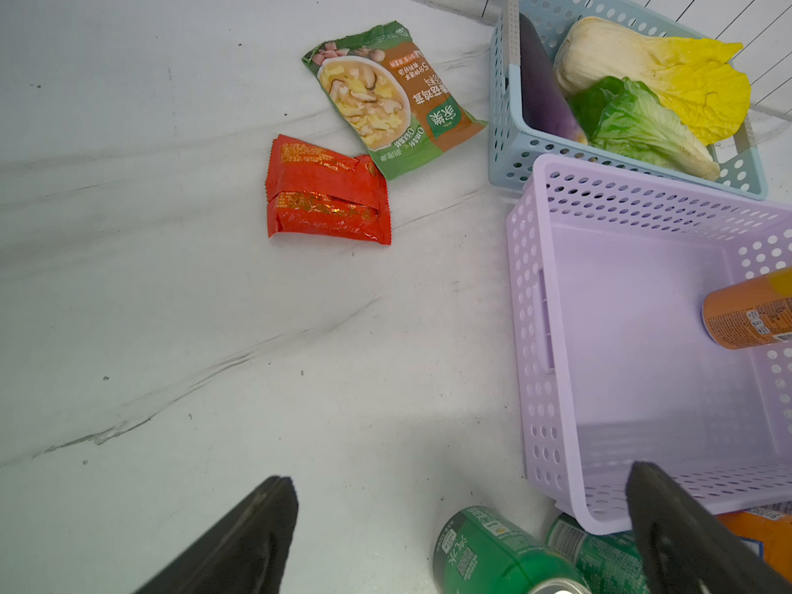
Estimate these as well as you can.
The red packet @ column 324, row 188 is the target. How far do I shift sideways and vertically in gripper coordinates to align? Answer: Left 9.0 centimeters, up 4.1 centimeters.
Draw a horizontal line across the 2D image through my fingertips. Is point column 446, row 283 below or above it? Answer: Above.
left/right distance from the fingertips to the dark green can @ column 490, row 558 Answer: Right 2.9 centimeters.
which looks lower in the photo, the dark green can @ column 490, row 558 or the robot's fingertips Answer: The dark green can @ column 490, row 558.
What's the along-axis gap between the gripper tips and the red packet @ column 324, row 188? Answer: 21.2 centimeters.
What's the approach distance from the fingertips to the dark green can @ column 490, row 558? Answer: 4.1 centimeters.
